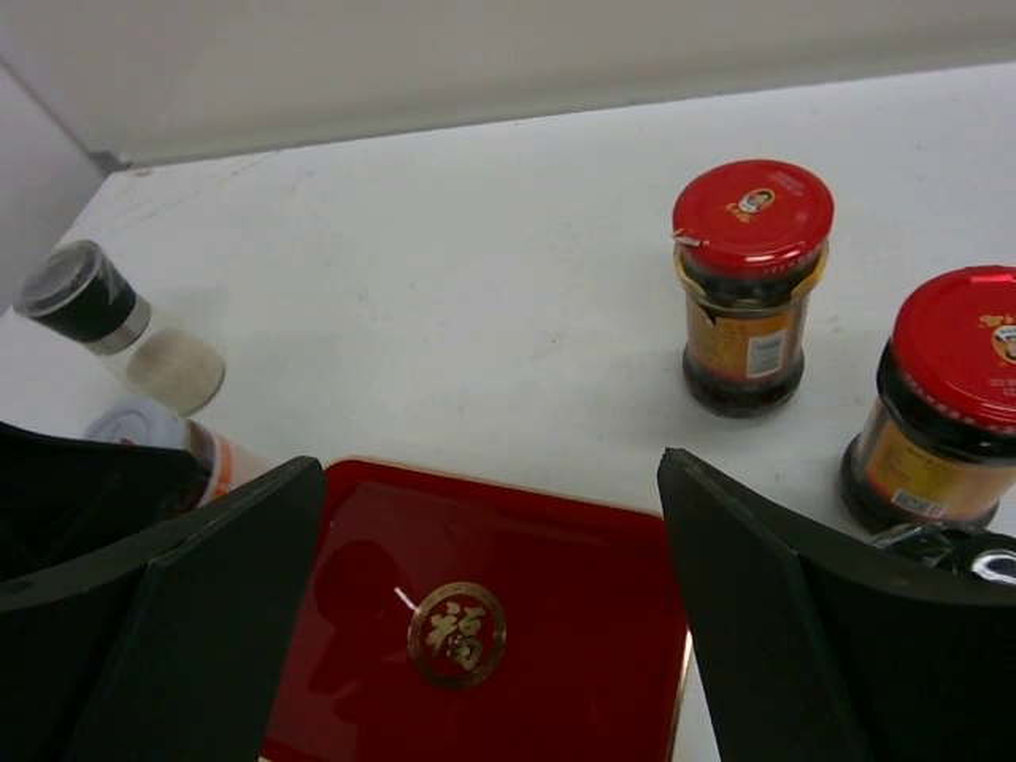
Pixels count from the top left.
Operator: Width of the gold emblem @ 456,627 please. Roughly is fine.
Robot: 2 inches
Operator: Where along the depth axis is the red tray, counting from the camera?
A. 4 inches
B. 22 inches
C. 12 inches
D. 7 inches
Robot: C
